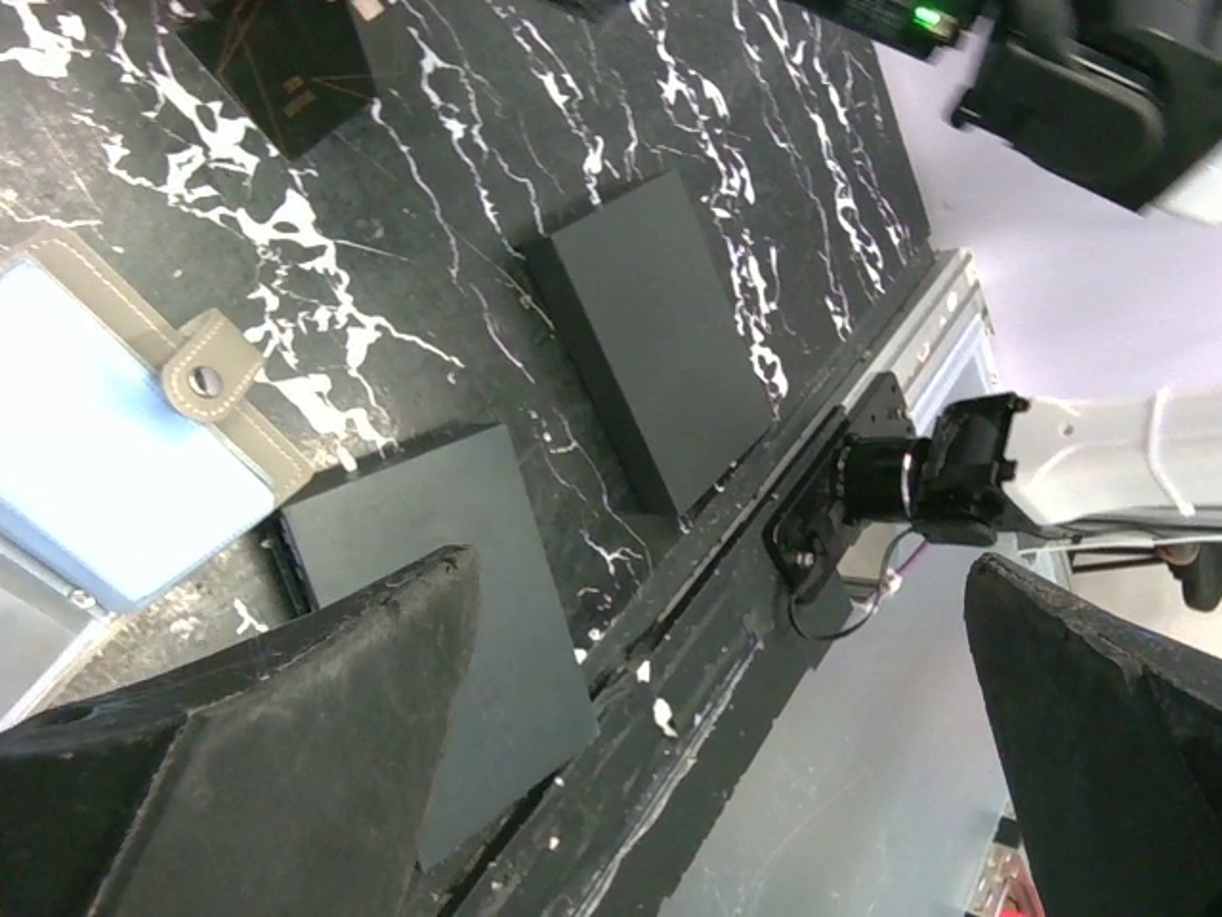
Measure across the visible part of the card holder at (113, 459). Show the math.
Actual span ≈ 7.8 cm
Edges: (19, 549), (166, 323)
Apparent span = √((166 - 19)² + (549 - 323)²) = 270 px
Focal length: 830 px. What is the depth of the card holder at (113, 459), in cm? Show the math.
Distance = focal length · actual span / apparent span = 830 · 7.8 / 270 = 24.0 cm
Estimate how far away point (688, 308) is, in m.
0.447
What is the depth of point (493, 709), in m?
0.353
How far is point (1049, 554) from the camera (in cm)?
93.6
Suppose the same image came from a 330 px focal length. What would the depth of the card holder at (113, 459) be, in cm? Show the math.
Distance = focal length · actual span / apparent span = 330 · 7.8 / 270 = 9.5 cm
